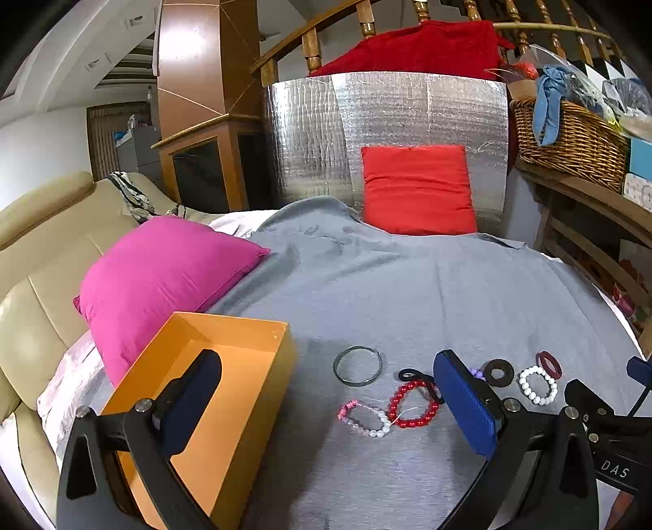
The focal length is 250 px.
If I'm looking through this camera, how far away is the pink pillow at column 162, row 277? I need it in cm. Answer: 36.5 cm
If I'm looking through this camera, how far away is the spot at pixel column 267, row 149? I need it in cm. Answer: 96.1 cm
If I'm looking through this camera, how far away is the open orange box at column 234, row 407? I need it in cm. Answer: 25.4 cm
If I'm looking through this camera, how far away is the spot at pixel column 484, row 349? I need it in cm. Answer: 28.4 cm
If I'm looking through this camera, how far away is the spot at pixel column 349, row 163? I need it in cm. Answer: 93.1 cm
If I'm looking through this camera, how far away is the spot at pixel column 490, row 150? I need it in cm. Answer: 71.8 cm
